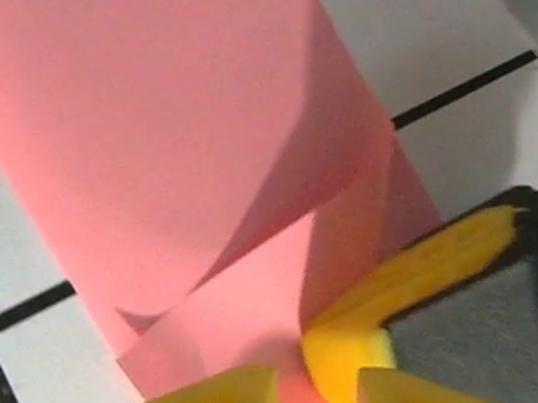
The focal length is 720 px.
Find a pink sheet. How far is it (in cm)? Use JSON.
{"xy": [123, 24], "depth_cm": 17.9}
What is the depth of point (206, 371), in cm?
17.5
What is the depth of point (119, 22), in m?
0.179
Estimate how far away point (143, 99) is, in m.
0.178
